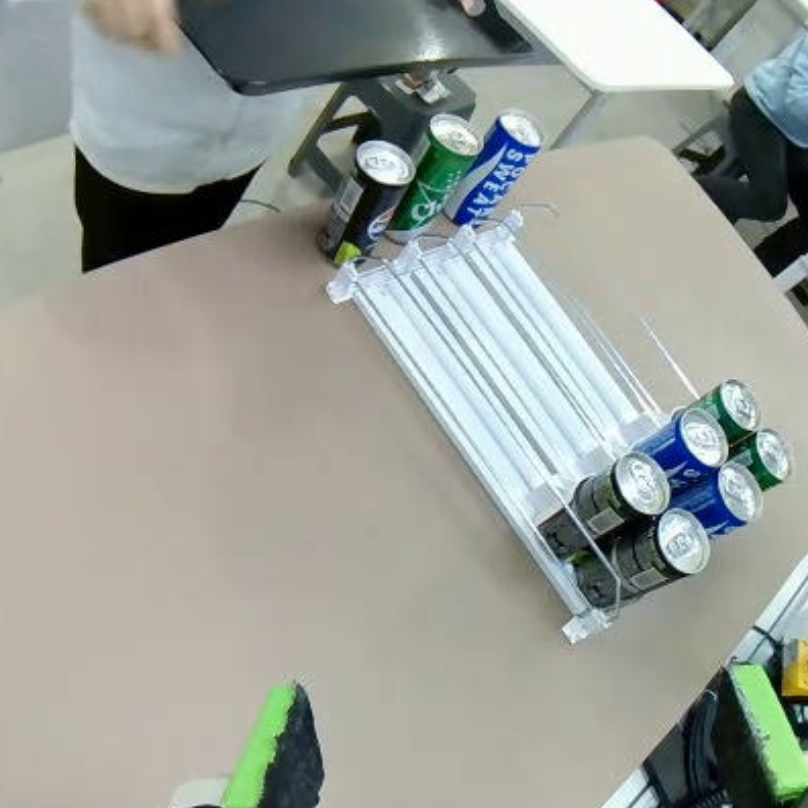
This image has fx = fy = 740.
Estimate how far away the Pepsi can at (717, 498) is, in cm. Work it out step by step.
Actual span ≈ 4.5 cm
Opposite edges: (706, 480), (735, 527)
Span in the image = √((735 - 706)² + (527 - 480)²) = 55 px
Depth = focal length · actual span / span in the image = 740 · 4.5 / 55 = 60.5 cm
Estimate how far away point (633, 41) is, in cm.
123.9
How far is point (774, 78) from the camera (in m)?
2.06
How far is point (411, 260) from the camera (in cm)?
67.6
